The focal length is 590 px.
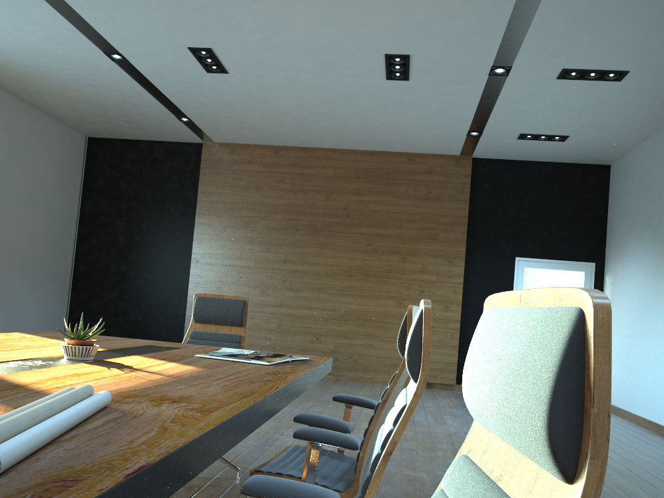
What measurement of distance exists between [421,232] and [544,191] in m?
2.03

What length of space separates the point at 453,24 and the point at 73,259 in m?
7.56

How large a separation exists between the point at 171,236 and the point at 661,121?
7355 millimetres

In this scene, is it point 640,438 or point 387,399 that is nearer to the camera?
point 387,399

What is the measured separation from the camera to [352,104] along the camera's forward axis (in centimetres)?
762

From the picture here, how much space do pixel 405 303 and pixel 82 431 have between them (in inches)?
328

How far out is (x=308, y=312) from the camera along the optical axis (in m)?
9.44

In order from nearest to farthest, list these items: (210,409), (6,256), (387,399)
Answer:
(210,409) → (387,399) → (6,256)

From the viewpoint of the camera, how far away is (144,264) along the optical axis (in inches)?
392

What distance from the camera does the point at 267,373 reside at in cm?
237

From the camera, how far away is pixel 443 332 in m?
9.15

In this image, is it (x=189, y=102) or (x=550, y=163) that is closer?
(x=189, y=102)

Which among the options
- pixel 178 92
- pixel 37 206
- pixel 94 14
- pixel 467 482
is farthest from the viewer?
pixel 37 206

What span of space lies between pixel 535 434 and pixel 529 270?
9083mm

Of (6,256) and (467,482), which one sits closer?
(467,482)

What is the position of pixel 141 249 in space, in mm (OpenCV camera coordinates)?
(-3212, 19, 9980)

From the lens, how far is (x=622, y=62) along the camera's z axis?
228 inches

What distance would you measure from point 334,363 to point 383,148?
11.5ft

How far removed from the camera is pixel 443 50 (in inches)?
232

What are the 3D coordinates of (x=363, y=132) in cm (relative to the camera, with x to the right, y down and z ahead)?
(46, -170, 874)

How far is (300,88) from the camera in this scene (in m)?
7.23

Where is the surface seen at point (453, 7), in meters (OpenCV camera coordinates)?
(1.02, -2.04, 5.09)

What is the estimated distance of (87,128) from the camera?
982 cm
